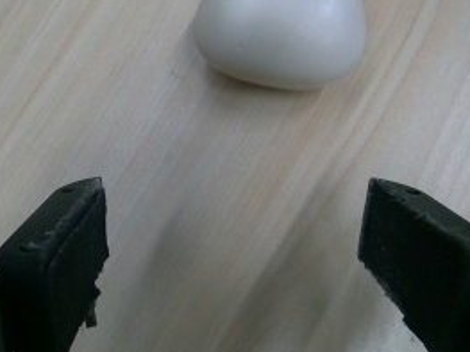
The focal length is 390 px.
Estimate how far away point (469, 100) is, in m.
0.127
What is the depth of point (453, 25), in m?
0.132
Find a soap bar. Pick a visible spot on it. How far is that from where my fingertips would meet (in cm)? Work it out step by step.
Where the fingertips would meet: at (233, 204), depth ≈ 11.4 cm
Soap bar: at (281, 24), depth ≈ 10.6 cm
Forward = object depth − fingertip depth = 10.6 − 11.4 = -0.8 cm
Right of the fingertips ≈ 1.3 cm
Down from the fingertips ≈ -5.0 cm
Distance = √(forward² + right² + down²) = √((-0.8)² + 1.3² + (-5.0)²) = 5.2 cm
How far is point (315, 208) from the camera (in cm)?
12.6
